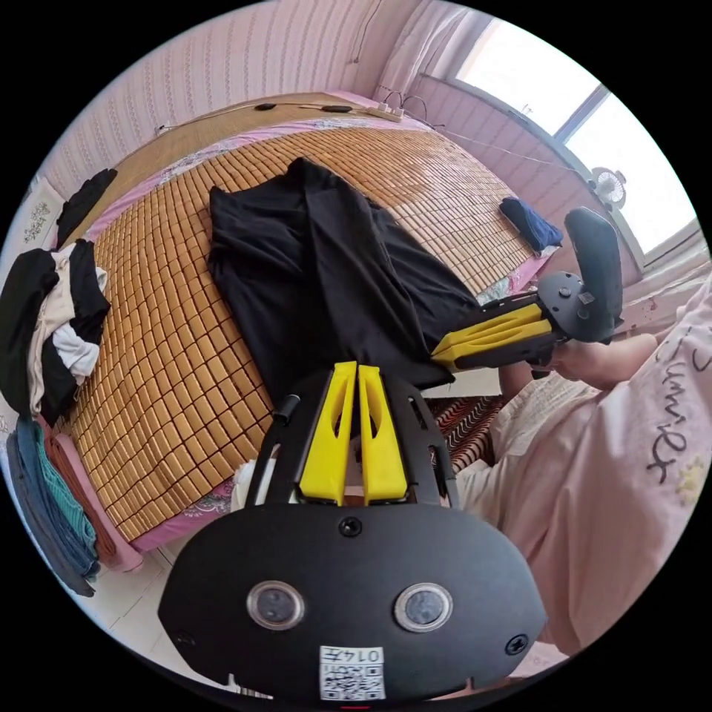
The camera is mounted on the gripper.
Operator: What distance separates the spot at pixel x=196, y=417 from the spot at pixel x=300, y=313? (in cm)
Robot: 23.1
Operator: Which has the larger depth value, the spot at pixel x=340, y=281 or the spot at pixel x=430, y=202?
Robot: spot at pixel x=430, y=202
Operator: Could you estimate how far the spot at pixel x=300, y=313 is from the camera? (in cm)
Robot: 30.8
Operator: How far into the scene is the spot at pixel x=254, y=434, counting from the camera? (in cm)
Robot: 27.3
